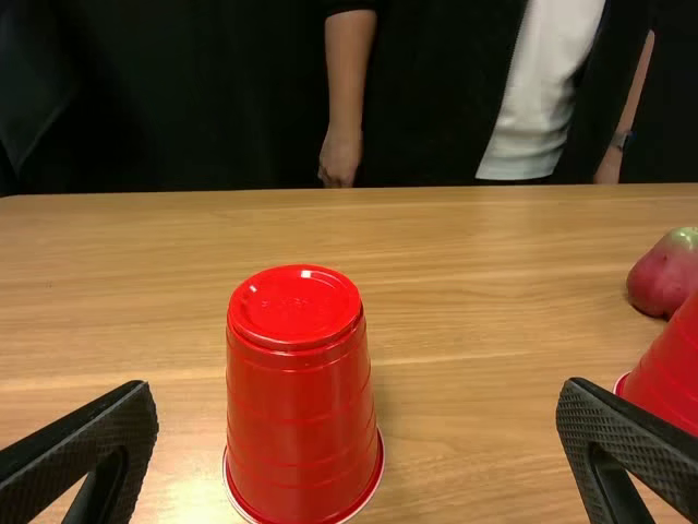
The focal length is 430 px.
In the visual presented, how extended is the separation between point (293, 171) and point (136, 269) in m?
0.262

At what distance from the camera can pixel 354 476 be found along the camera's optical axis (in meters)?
0.218

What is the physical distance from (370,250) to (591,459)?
0.396 m

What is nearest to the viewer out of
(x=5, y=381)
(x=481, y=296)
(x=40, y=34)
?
(x=5, y=381)

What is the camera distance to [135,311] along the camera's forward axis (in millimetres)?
363

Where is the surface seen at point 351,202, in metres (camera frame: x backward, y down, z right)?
(-0.574, -0.077, -0.001)

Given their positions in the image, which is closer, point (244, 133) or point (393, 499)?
point (393, 499)

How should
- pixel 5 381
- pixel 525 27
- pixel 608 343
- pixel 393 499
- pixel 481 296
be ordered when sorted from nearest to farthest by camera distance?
pixel 393 499
pixel 5 381
pixel 608 343
pixel 481 296
pixel 525 27

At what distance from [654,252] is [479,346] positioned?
0.185m

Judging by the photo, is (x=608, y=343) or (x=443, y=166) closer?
(x=608, y=343)

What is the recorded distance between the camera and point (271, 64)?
0.527 m

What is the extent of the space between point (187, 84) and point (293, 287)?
1.421 feet

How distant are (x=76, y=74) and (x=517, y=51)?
0.567 metres

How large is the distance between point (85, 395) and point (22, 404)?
1.49 inches

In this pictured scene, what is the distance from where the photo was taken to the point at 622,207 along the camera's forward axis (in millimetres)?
587

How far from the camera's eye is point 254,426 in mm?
192

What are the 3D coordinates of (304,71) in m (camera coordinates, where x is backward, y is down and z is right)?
(-0.537, -0.239, -0.061)

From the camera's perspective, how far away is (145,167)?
0.576 m

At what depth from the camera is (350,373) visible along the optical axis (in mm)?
193

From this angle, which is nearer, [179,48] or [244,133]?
[179,48]

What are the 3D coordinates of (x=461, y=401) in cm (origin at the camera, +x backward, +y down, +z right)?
(-29.1, 9.6, 7.5)

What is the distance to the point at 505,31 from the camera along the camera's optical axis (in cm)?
54.8

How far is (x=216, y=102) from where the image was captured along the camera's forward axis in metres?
0.543
